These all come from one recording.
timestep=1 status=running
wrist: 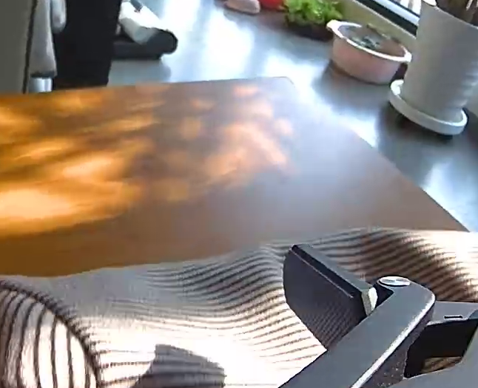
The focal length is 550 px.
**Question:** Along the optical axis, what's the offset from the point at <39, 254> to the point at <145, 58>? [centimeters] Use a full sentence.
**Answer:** The additional distance from the camera to the point at <145, 58>, beyond the point at <39, 254>, is 145.0 cm.

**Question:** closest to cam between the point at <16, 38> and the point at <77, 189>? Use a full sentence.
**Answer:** In the comparison between the point at <16, 38> and the point at <77, 189>, the closer to the camera is the point at <77, 189>.

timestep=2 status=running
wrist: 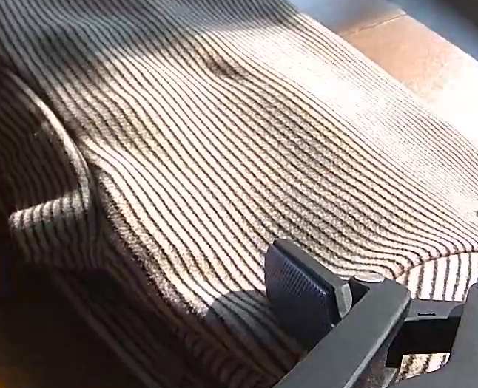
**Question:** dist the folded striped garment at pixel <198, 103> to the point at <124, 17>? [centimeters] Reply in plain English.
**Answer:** Straight-line distance, the folded striped garment at pixel <198, 103> to the point at <124, 17>: 6.8 cm.

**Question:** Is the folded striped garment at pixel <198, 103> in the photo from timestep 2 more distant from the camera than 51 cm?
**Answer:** No.

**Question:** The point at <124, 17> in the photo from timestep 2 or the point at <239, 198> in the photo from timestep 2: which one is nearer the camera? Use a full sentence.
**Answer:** Of the point at <124, 17> in the photo from timestep 2 and the point at <239, 198> in the photo from timestep 2, the one in front from the camera's view is the point at <239, 198> in the photo from timestep 2.

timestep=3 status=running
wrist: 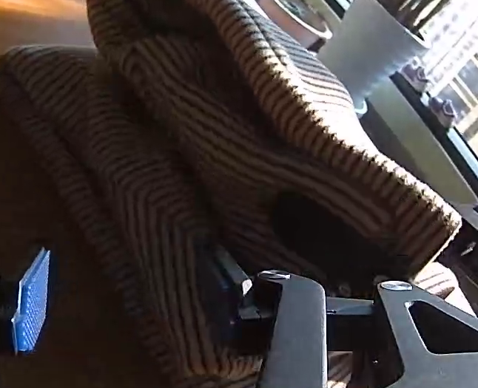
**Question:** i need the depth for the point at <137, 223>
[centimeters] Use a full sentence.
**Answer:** The point at <137, 223> appears at a camera distance of 18.1 cm.

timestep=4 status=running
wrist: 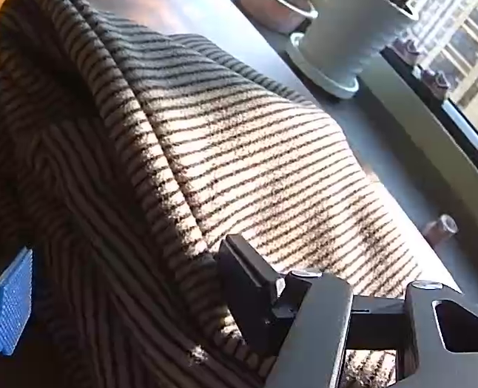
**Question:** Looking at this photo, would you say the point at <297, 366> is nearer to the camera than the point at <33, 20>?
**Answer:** Yes.

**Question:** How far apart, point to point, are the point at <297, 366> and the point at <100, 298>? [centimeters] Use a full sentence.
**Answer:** Taking depth into account, the point at <297, 366> and the point at <100, 298> are 8.6 cm apart.

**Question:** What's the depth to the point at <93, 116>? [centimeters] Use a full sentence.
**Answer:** In camera coordinates, the point at <93, 116> has a depth of 15.2 cm.

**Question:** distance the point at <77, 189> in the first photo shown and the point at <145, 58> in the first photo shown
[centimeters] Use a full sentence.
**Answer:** The point at <77, 189> in the first photo shown and the point at <145, 58> in the first photo shown are 147.8 cm apart.

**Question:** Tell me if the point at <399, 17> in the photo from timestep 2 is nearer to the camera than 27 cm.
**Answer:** No.

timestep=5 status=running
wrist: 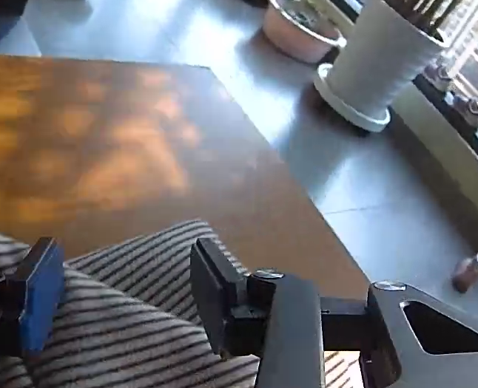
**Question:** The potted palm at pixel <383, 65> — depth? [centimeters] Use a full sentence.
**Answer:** The distance from the camera to the potted palm at pixel <383, 65> is 172.0 cm.

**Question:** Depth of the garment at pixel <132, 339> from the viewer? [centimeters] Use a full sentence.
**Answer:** The camera is separated from the garment at pixel <132, 339> by 15.0 cm.

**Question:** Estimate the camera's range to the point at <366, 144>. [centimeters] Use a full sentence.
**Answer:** Along the camera's viewing axis, the point at <366, 144> is 183.0 cm out.

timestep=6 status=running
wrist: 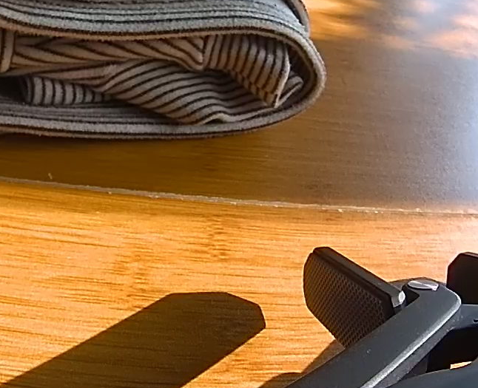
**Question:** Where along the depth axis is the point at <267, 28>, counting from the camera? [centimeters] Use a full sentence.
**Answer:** The camera sees the point at <267, 28> at a depth of 18.7 cm.

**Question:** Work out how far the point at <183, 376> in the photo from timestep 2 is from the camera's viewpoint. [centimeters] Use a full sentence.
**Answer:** The camera sees the point at <183, 376> in the photo from timestep 2 at a depth of 15.9 cm.

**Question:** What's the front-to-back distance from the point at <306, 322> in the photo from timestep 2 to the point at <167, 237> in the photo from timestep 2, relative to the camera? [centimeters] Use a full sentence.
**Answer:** Relative to the camera, the point at <167, 237> in the photo from timestep 2 is deeper than the point at <306, 322> in the photo from timestep 2 by 3.9 cm.

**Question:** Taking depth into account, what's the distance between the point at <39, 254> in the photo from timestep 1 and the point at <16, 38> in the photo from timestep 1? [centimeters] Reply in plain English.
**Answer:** Straight-line distance, the point at <39, 254> in the photo from timestep 1 to the point at <16, 38> in the photo from timestep 1: 55.6 cm.

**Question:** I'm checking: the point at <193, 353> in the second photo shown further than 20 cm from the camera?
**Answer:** No.

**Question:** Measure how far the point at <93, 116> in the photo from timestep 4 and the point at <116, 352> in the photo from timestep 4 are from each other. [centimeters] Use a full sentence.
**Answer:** Going straight from the point at <93, 116> in the photo from timestep 4 to the point at <116, 352> in the photo from timestep 4 covers 6.7 cm.

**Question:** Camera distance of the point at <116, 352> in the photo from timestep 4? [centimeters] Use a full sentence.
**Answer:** Judging by eye, the point at <116, 352> in the photo from timestep 4 is 14.2 cm from the camera.

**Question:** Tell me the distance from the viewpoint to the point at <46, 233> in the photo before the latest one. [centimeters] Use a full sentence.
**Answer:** The range from the camera to the point at <46, 233> in the photo before the latest one is 26.0 cm.

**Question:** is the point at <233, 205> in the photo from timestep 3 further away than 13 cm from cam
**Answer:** Yes.

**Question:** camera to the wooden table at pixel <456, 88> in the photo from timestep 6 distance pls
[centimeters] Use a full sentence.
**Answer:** The distance from the camera to the wooden table at pixel <456, 88> in the photo from timestep 6 is 29.7 cm.

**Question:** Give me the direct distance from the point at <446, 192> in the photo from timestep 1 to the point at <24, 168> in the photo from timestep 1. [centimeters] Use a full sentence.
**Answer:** The segment joining the point at <446, 192> in the photo from timestep 1 and the point at <24, 168> in the photo from timestep 1 has a length of 146.2 cm.

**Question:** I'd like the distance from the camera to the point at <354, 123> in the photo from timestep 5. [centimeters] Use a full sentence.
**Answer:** The camera sees the point at <354, 123> in the photo from timestep 5 at a depth of 183.5 cm.

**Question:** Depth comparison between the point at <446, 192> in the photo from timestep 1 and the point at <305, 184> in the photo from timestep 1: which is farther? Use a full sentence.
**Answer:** Of the point at <446, 192> in the photo from timestep 1 and the point at <305, 184> in the photo from timestep 1, the one farther from the camera is the point at <446, 192> in the photo from timestep 1.

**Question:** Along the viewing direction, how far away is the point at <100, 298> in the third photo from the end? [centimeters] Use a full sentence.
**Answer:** The z-distance from the camera to the point at <100, 298> in the third photo from the end is 14.9 cm.

